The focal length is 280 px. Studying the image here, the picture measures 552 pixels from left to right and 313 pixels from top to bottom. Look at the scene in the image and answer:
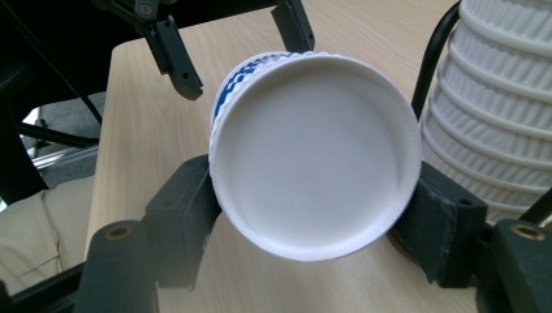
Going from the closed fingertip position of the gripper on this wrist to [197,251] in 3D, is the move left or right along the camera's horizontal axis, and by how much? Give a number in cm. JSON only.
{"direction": "left", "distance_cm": 2.9}

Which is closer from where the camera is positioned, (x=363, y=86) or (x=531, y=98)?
(x=363, y=86)

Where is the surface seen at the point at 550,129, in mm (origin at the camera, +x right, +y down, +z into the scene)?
(102, -10, 104)

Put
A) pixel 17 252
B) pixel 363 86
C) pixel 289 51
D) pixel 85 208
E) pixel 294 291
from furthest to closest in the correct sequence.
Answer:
pixel 85 208 > pixel 17 252 > pixel 289 51 > pixel 294 291 > pixel 363 86

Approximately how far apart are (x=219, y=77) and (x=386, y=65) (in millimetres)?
207

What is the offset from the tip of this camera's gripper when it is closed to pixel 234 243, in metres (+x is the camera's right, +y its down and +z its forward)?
(-0.037, 0.055, 0.087)

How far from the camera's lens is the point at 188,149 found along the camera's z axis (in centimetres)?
27.2

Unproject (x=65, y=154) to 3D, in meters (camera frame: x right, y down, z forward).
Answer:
(-0.897, -0.006, 1.201)

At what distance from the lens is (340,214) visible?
0.08 metres

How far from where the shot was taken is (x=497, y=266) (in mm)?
61

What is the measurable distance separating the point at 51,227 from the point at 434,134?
0.36m

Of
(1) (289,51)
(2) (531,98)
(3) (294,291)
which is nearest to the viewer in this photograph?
(2) (531,98)

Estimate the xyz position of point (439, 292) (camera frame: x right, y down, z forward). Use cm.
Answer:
(9.7, 8.1, 16.5)

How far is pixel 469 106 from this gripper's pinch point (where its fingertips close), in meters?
0.08

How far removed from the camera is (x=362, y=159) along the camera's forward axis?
0.254ft

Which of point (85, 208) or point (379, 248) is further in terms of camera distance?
point (85, 208)

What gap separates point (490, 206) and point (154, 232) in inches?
5.92

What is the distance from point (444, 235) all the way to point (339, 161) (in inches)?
1.27

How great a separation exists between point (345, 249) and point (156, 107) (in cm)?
30.6

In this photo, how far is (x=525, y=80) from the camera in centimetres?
10.0

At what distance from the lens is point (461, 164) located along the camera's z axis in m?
0.13

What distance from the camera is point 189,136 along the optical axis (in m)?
0.29

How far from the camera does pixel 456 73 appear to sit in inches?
4.88

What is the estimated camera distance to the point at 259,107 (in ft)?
0.24

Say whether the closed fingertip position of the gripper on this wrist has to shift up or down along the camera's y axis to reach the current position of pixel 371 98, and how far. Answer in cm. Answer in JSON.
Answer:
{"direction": "up", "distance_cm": 2.1}

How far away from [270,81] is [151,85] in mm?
343

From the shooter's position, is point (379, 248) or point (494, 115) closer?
point (494, 115)
